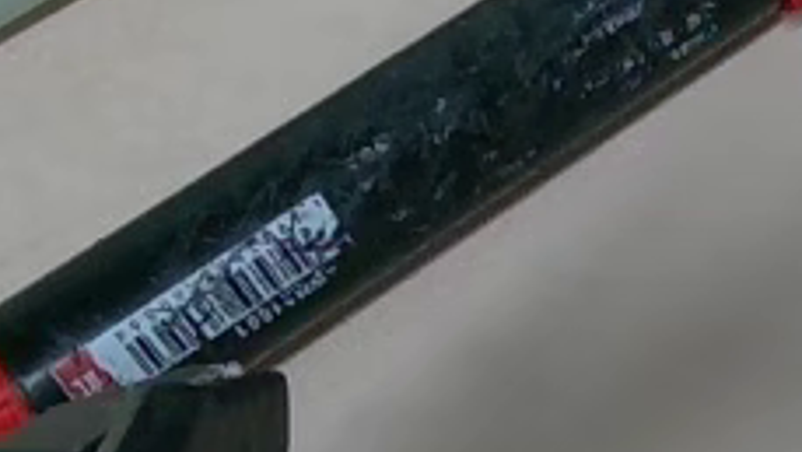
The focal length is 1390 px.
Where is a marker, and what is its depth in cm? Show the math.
Pixel: (481, 71)
Endpoints: (428, 37), (527, 194)
Span in pixels = √((527 − 428)² + (194 − 37)²) = 186 px
Actual span ≈ 1.7 cm
Distance = focal length × actual span ÷ span in pixels = 1390 × 1.7 ÷ 186 = 12.7 cm
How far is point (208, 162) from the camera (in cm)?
14.2
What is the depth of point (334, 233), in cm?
12.3
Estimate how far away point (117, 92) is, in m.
0.15
